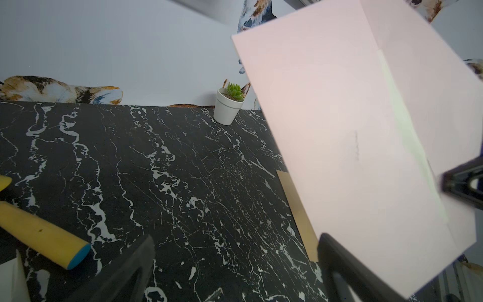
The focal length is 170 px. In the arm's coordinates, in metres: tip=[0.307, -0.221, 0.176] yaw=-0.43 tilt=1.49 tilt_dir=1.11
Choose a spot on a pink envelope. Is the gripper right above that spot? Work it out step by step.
Pink envelope: pixel (339, 117)
Where the gripper would land: below the image
Gap right in the image: about 0.051 m
Gap up in the image: about 0.059 m
Image right, in the arm's axes = (cos(yaw), sin(yaw)) = (cos(-0.43), sin(-0.43)) = (0.909, -0.417)
Image up, in the arm's axes = (-sin(yaw), cos(yaw)) = (0.417, 0.909)
Move = gap right * image right + gap up * image up = 0.051 * (0.909, -0.417) + 0.059 * (0.417, 0.909) = (0.071, 0.032) m
New position = tip + move = (0.307, -0.221) + (0.071, 0.032) = (0.378, -0.189) m
Length of the move = sqrt(0.071^2 + 0.032^2) = 0.078 m
Lined up (within 0.02 m)? 0.078 >= 0.02, so no
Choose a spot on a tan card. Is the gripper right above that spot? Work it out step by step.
Tan card: pixel (295, 209)
Where the gripper would land: below the image
Gap right in the image: about 0.204 m
Gap up in the image: about 0.199 m
Image right, in the arm's axes = (cos(yaw), sin(yaw)) = (cos(-0.43), sin(-0.43)) = (0.909, -0.417)
Image up, in the arm's axes = (-sin(yaw), cos(yaw)) = (0.417, 0.909)
Move = gap right * image right + gap up * image up = 0.204 * (0.909, -0.417) + 0.199 * (0.417, 0.909) = (0.268, 0.096) m
New position = tip + move = (0.307, -0.221) + (0.268, 0.096) = (0.575, -0.125) m
Length of the move = sqrt(0.268^2 + 0.096^2) = 0.285 m
Lined up (within 0.02 m)? 0.285 >= 0.02, so no
